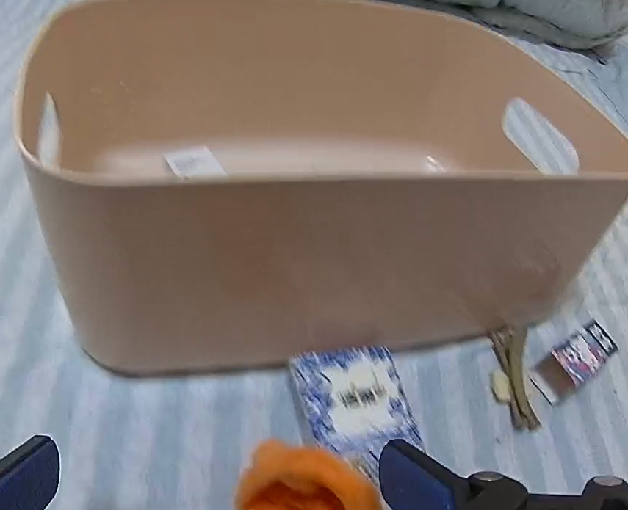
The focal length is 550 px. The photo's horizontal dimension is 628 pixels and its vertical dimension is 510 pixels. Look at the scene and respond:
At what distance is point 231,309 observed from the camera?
8.18 inches

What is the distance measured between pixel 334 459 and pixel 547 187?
13.2 centimetres

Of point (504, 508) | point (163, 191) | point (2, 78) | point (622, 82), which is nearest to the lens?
point (504, 508)

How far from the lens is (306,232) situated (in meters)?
0.185

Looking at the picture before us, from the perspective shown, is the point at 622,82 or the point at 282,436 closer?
the point at 282,436

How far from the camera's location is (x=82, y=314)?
204 mm

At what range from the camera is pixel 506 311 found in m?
0.276

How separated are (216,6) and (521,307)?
0.813 ft

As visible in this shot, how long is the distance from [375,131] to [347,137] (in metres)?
0.023

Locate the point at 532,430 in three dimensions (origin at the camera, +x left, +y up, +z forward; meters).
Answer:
(-0.114, -0.085, 0.254)

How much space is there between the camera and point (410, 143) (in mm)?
414

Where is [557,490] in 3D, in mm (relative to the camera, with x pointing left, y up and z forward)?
(-123, -109, 231)

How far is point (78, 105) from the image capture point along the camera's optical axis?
295 millimetres

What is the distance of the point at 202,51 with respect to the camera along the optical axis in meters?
0.325

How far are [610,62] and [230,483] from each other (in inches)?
33.38

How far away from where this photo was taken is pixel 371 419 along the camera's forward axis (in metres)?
0.218

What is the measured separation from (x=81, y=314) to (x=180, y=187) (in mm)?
84

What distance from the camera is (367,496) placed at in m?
0.172

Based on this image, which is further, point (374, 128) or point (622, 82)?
point (622, 82)

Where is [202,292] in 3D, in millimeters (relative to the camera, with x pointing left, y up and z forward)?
(41, -13, 197)

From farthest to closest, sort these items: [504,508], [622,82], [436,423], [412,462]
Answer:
[622,82], [436,423], [412,462], [504,508]

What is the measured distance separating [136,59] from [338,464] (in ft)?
0.865

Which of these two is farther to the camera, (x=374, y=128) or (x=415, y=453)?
(x=374, y=128)
